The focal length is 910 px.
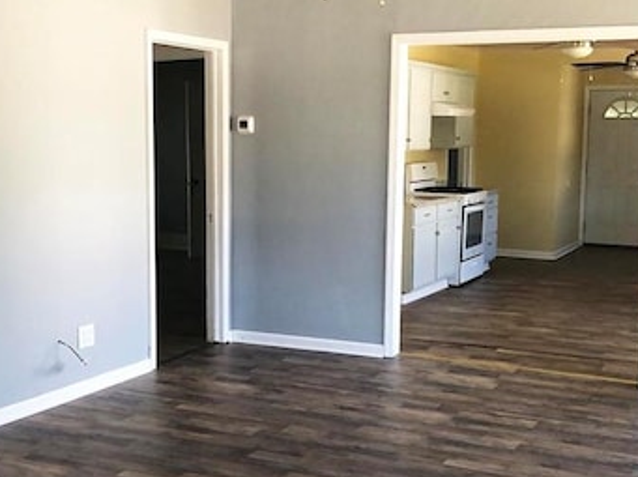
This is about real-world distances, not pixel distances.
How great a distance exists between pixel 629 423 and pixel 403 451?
4.31ft

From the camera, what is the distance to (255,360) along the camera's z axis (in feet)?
19.8

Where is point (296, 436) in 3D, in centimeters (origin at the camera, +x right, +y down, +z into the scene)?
(-11, 98, 452)

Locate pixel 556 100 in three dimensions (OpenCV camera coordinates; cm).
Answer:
(277, -161, 1063)

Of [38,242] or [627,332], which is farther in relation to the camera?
[627,332]

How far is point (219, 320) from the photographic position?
6479 mm

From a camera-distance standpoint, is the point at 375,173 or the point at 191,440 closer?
the point at 191,440

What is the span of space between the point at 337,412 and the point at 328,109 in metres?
2.17

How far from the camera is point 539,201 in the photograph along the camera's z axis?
10.8 m

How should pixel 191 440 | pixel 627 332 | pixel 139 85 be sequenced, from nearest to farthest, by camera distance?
pixel 191 440 < pixel 139 85 < pixel 627 332

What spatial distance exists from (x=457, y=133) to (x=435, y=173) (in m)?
0.48

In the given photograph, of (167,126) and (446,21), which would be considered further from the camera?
(167,126)

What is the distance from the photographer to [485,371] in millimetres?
5795

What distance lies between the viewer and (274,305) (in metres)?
6.41

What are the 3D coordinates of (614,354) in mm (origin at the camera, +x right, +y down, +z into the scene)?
(2034, 798, 6245)

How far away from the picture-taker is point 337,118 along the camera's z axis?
6.11 m

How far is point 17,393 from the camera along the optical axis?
4.77 metres

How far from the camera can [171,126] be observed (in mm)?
10999

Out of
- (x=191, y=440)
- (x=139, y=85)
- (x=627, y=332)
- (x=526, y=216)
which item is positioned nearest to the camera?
(x=191, y=440)

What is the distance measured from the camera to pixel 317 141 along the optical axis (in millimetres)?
6185

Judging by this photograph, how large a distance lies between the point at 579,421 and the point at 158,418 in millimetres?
2219

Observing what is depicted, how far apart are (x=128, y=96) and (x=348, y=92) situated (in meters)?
1.48

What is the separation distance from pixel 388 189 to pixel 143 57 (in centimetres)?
176
